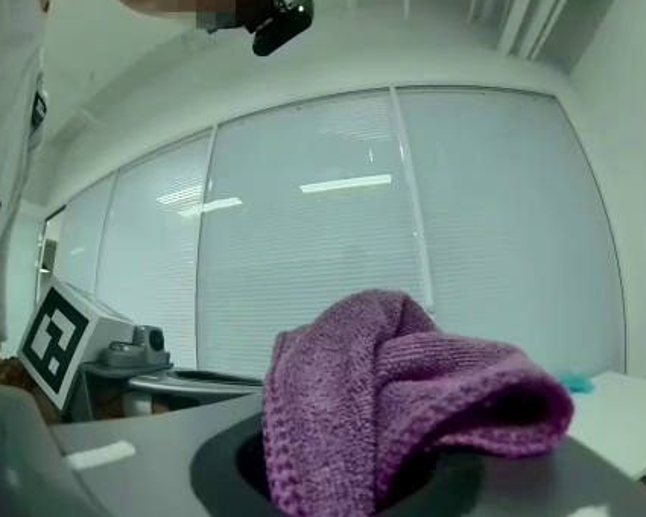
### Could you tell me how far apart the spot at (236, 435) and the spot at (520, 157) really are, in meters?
1.454

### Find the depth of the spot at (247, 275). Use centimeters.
110.9

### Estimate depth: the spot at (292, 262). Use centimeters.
106.2

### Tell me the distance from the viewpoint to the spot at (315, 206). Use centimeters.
109.4

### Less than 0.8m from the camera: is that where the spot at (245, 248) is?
no

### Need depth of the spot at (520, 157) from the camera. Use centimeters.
88.8

